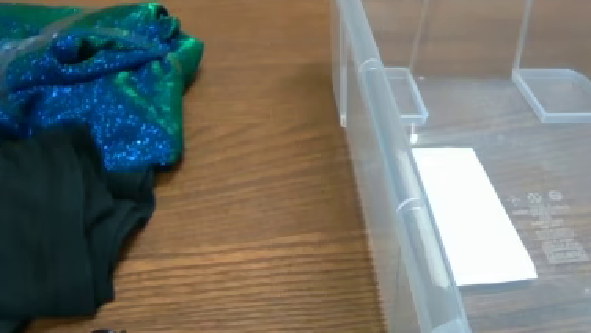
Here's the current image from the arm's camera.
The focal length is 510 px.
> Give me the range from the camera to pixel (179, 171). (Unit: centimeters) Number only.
36.0
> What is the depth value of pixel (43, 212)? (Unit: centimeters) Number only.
28.5
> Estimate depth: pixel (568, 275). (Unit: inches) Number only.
11.2
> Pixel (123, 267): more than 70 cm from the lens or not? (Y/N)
N
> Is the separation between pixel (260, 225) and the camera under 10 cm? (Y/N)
N
